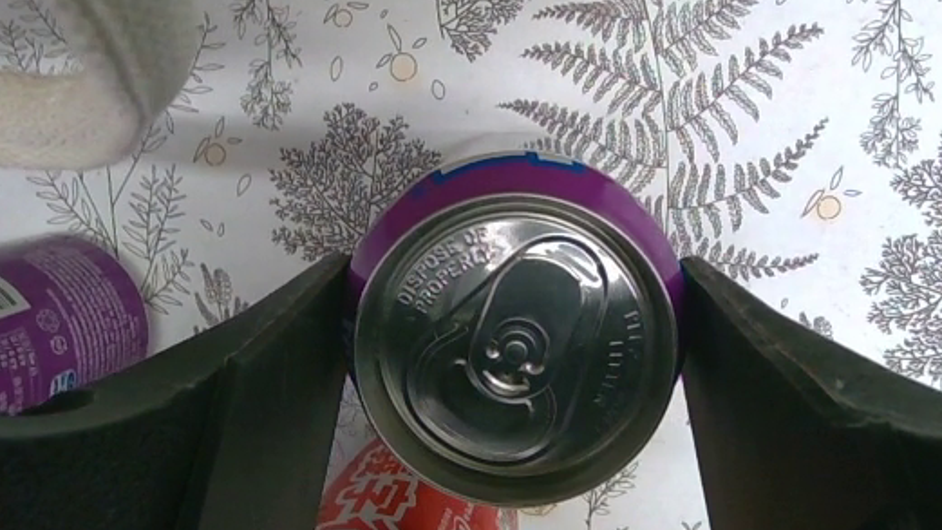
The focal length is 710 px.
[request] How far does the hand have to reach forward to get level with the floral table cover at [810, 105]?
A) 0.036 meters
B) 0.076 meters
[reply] B)
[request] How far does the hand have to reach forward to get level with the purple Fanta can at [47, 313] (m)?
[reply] 0.017 meters
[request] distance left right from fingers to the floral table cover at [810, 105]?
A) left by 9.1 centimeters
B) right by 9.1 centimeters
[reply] B)
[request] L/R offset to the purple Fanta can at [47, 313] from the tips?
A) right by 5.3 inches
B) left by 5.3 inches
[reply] B)
